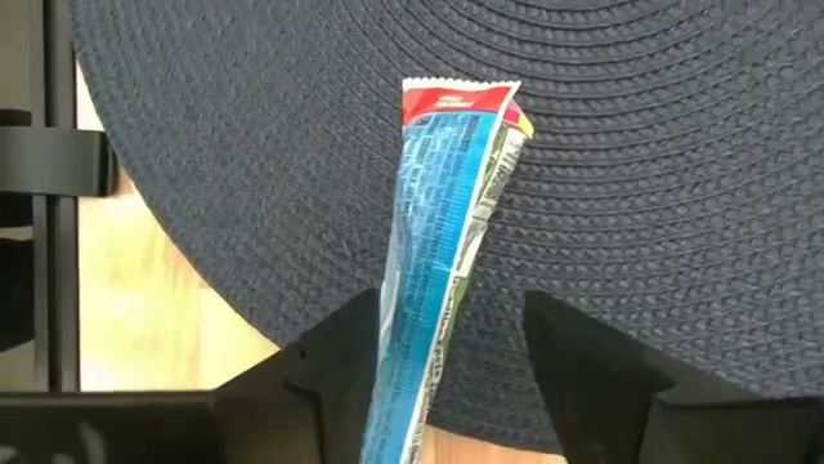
tool-frame planar end effector move to the blue bar near 431,279: left 0.6 centimeters, then up 0.7 centimeters
